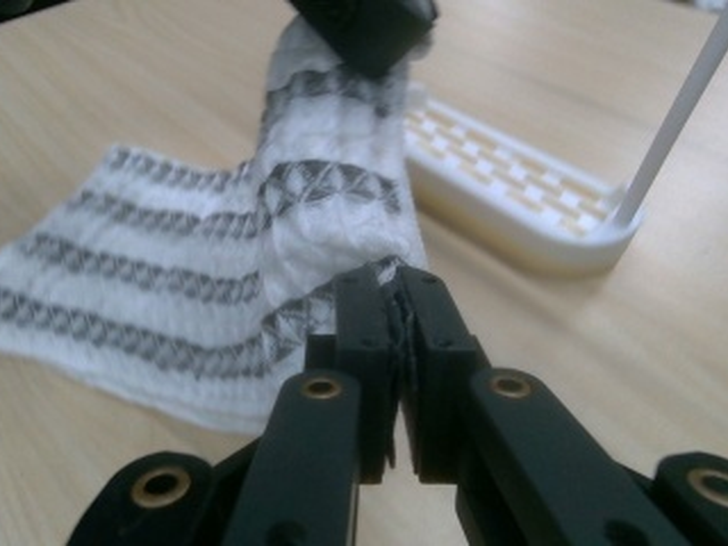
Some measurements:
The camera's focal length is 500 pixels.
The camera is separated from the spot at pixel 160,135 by 31.8 centimetres.
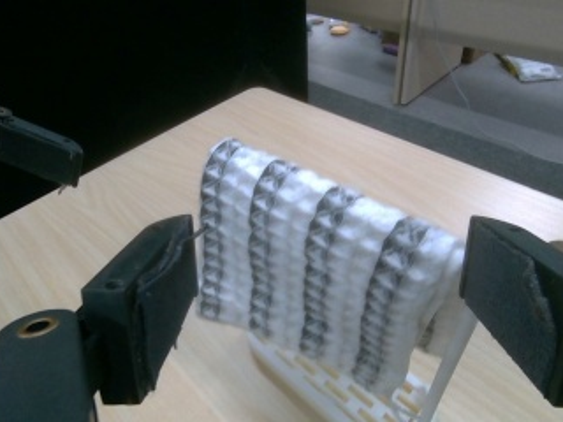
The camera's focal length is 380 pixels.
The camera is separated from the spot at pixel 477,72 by 188.7 centimetres.
